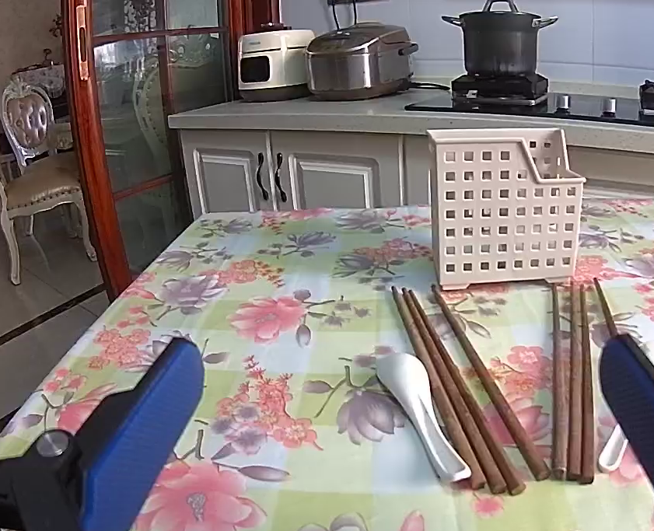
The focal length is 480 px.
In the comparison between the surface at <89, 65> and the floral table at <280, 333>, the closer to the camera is the floral table at <280, 333>.
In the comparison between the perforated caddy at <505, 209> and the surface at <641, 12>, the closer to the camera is the perforated caddy at <505, 209>.
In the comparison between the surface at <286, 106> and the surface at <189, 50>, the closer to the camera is the surface at <286, 106>.
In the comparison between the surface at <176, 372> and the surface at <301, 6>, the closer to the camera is the surface at <176, 372>.
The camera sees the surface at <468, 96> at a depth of 108.2 cm.
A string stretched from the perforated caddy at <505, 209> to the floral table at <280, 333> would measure 23.8 cm.
